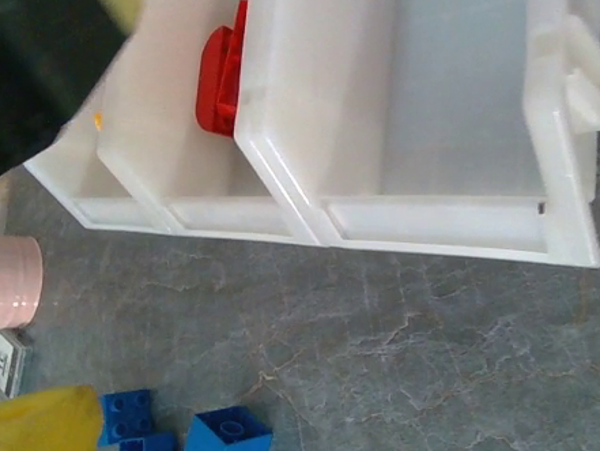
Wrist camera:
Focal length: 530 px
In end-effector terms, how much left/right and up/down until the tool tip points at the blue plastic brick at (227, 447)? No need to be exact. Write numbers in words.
Seventy-one millimetres to the left, then one hundred fifty-three millimetres down.
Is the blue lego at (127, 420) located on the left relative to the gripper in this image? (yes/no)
Yes.
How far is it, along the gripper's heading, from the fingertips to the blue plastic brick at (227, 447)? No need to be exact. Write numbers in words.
One hundred twenty-one millimetres.
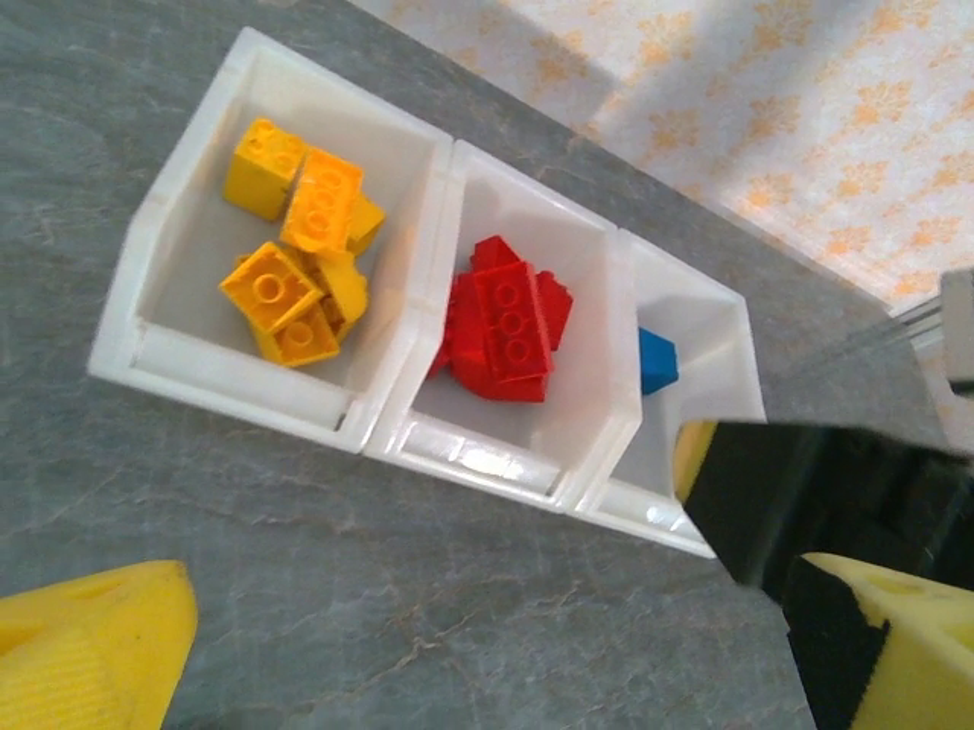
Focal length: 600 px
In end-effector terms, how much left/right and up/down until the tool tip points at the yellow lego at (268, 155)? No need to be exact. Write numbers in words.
One hundred seventeen millimetres to the left, then thirty-five millimetres up.
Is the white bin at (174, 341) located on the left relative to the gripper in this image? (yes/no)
Yes.
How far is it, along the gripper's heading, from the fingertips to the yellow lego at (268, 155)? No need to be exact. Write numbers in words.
Two hundred sixty-three millimetres.
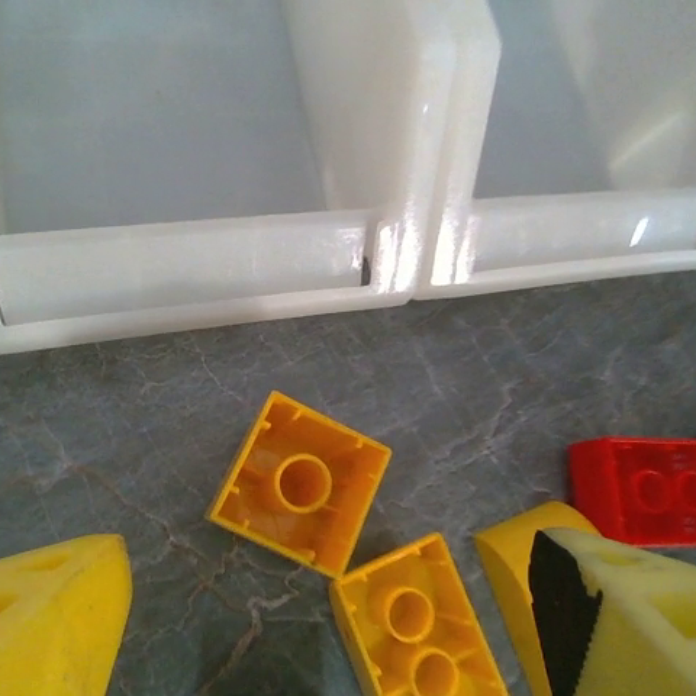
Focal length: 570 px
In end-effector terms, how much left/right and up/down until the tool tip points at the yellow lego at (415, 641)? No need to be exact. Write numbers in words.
Twenty-three millimetres to the right, then fifty-eight millimetres down.
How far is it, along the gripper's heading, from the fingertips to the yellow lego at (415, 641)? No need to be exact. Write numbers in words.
Twenty-nine millimetres.
